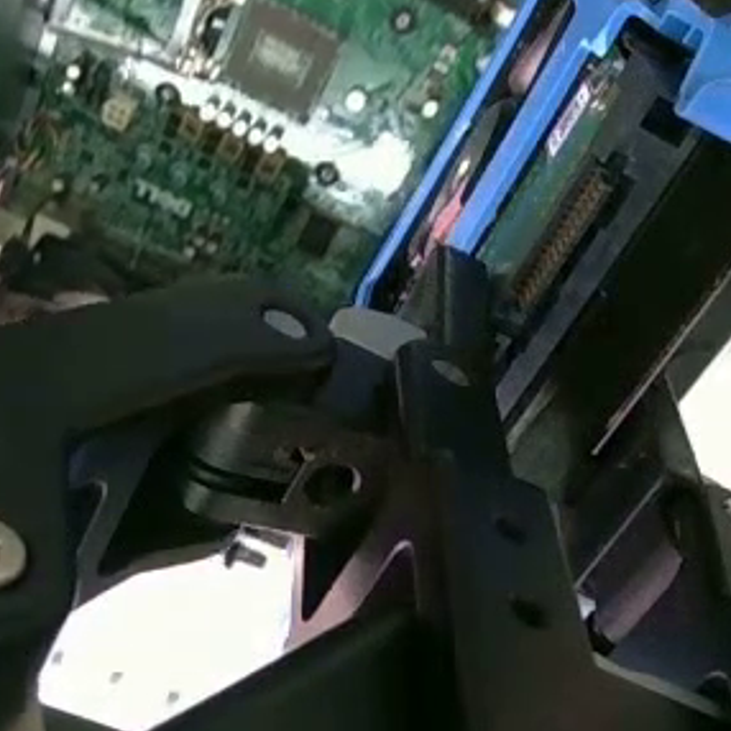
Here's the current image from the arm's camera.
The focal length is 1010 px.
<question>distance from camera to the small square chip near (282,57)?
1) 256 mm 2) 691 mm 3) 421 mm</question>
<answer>3</answer>
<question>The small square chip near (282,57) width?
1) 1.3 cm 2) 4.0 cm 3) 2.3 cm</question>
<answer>2</answer>
